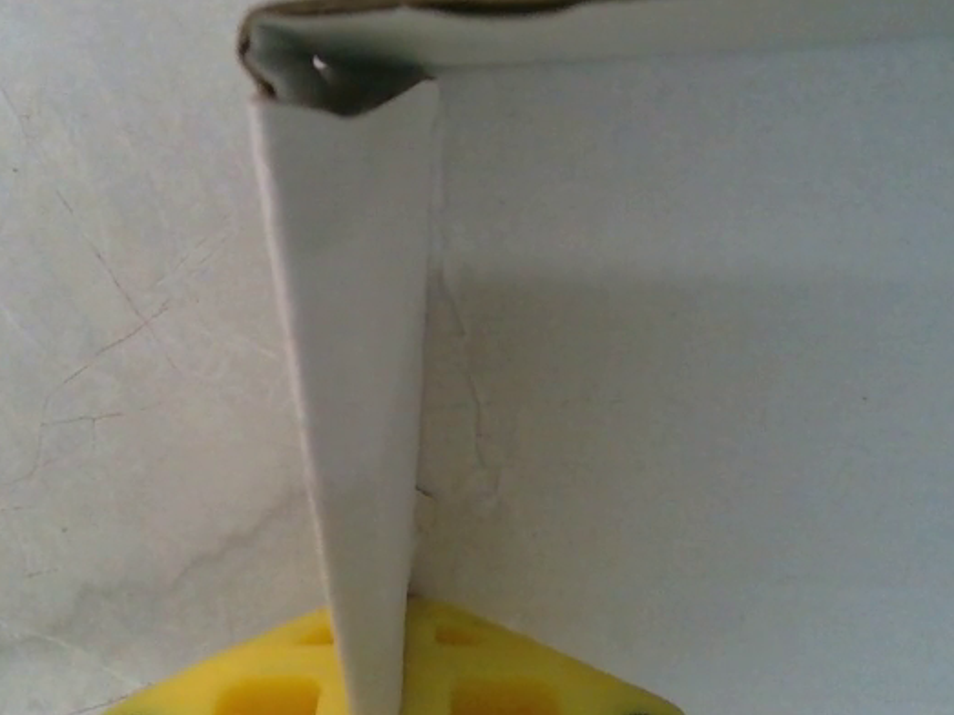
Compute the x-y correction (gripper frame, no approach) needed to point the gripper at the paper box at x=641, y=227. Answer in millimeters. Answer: right by 42; up by 42
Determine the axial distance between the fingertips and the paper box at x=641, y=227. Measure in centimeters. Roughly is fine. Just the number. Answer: 5
